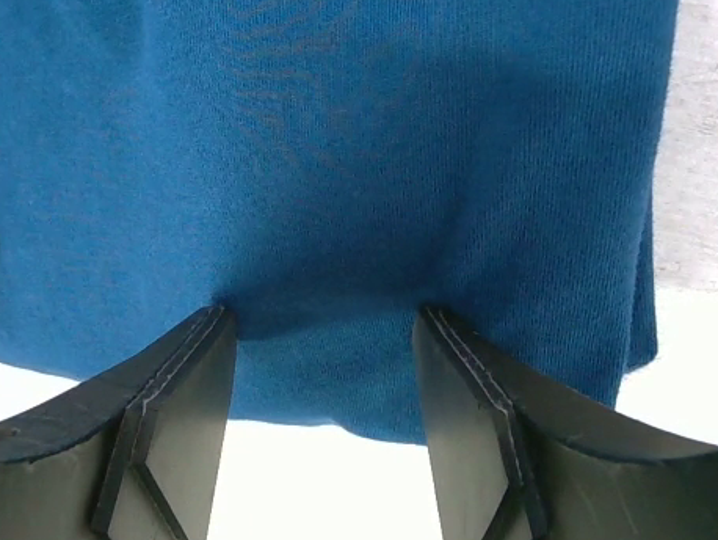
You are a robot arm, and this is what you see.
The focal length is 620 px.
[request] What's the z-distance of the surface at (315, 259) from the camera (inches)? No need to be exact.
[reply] 6in.
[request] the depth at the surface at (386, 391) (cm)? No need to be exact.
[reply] 16cm.
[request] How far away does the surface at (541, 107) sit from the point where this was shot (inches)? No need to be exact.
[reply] 5in.
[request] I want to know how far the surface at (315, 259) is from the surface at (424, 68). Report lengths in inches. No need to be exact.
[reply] 2in.
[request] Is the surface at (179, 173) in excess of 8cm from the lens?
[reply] Yep.
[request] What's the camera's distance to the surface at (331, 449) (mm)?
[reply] 238mm.
